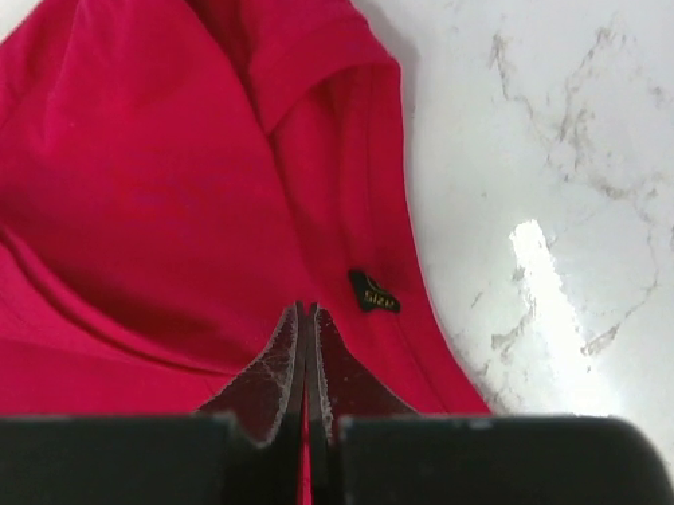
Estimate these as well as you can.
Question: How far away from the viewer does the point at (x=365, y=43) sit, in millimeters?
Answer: 169

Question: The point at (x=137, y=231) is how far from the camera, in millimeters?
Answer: 209

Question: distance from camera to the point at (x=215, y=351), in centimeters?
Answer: 20.8

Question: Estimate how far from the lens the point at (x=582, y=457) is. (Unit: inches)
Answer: 1.3

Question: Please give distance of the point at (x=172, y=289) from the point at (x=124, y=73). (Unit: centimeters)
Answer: 8.4

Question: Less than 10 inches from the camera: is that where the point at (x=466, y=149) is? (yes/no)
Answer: yes

